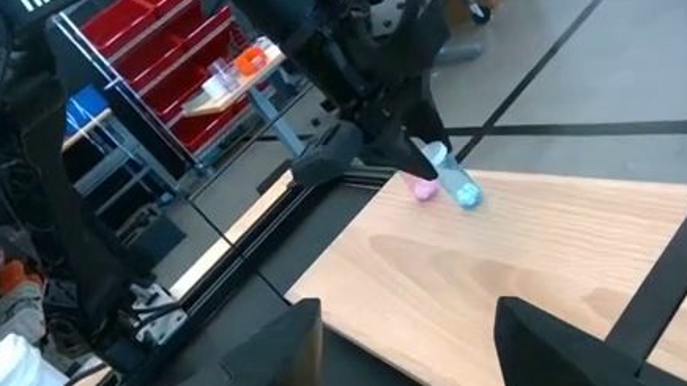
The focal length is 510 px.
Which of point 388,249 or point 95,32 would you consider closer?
point 388,249

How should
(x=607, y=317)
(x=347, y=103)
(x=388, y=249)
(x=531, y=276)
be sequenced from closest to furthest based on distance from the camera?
(x=607, y=317)
(x=531, y=276)
(x=347, y=103)
(x=388, y=249)

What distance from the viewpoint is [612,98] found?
2004 millimetres

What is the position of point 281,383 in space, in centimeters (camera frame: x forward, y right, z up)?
(7.0, -0.9, -2.7)

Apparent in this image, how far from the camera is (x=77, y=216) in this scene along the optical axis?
0.543m

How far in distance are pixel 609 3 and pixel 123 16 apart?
10.526ft

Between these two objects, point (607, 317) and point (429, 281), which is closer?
point (607, 317)

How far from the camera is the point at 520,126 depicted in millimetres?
2238

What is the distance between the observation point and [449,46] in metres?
3.432

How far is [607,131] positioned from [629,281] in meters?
1.782

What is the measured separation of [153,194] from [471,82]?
251.8 cm

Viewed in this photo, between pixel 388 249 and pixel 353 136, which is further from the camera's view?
pixel 388 249

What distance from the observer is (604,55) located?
2.283 m

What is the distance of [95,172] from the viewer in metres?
3.753

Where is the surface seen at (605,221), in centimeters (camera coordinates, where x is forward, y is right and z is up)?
(33.7, 17.7, -1.9)

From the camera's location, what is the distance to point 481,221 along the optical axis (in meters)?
0.417

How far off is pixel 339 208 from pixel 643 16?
2316 millimetres

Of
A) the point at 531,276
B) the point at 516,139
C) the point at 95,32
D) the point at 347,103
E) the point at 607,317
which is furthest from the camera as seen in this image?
the point at 95,32

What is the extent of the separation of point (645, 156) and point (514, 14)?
1.935 meters

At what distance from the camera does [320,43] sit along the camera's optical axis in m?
0.357

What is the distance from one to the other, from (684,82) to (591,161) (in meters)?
0.453

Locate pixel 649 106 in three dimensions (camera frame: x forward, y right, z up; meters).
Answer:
(1.828, 1.112, 0.313)

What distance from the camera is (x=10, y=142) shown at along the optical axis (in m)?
0.446
